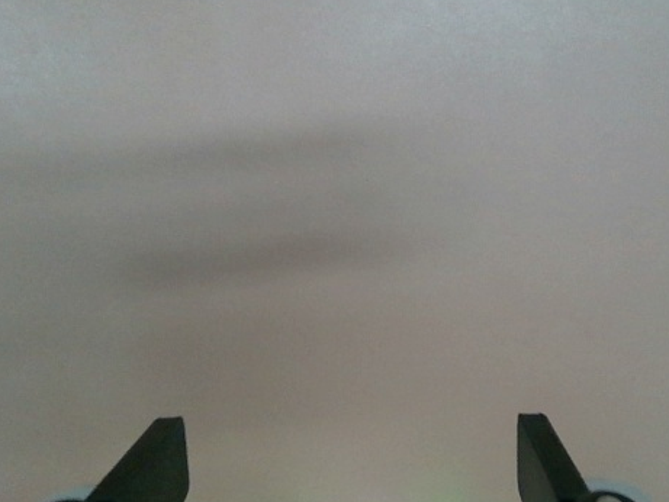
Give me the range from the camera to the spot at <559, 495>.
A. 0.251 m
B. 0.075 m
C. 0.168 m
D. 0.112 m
D

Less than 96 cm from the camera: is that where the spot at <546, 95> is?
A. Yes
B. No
A

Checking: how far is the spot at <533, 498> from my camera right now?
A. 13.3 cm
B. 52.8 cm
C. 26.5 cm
A

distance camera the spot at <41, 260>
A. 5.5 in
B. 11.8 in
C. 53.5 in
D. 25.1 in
D

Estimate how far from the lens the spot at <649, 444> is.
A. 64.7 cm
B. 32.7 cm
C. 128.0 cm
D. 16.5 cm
A

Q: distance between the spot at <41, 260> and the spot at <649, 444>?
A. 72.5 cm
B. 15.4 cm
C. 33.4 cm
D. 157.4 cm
A

